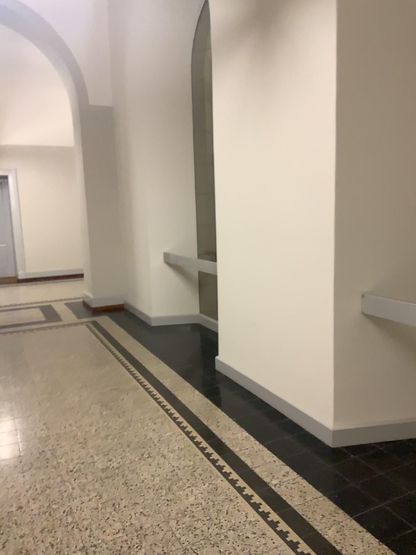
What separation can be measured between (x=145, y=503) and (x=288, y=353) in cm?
141

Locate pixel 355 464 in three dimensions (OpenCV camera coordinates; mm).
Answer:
(856, 1111, 2676)

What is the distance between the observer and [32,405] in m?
3.63

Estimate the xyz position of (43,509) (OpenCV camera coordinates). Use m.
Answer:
(-0.84, 1.22, 2.37)

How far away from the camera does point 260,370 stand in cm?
364

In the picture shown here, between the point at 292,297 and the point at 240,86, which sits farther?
the point at 240,86

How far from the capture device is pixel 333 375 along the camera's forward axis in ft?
9.41

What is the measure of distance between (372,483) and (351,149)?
6.12ft

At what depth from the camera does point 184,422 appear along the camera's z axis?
3268 millimetres

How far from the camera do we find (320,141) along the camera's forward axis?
109 inches

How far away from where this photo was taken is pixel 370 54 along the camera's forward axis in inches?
104

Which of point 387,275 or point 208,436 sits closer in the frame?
point 387,275

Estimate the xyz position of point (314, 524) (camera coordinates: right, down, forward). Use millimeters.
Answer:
(508, 1200, 2197)

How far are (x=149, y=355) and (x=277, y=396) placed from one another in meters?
1.68

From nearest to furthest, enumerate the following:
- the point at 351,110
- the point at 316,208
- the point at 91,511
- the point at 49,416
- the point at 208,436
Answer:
the point at 91,511 → the point at 351,110 → the point at 316,208 → the point at 208,436 → the point at 49,416

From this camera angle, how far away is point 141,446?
9.70ft

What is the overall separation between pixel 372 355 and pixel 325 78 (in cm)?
170

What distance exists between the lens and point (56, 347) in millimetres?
4996

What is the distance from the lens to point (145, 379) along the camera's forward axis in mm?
4082

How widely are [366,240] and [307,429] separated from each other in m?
1.30

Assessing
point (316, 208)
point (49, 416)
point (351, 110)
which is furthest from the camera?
point (49, 416)

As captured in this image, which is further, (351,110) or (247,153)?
(247,153)

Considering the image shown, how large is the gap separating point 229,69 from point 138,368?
107 inches
